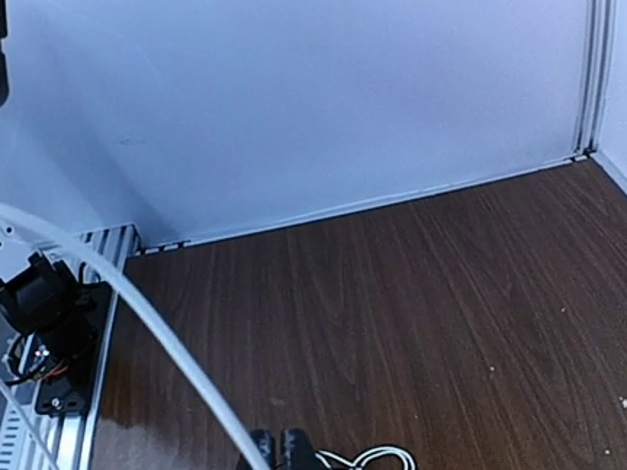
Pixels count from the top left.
- Estimate the distance from the camera to the spot at x=55, y=189. In mm, please. Just the number.
= 645
- need distance the spot at x=378, y=122 to the spot at x=269, y=274
In mm, please. Just the number.
= 247
- Please compare the spot at x=542, y=182 and the spot at x=264, y=51 and say which is nearer to the camera.
= spot at x=264, y=51
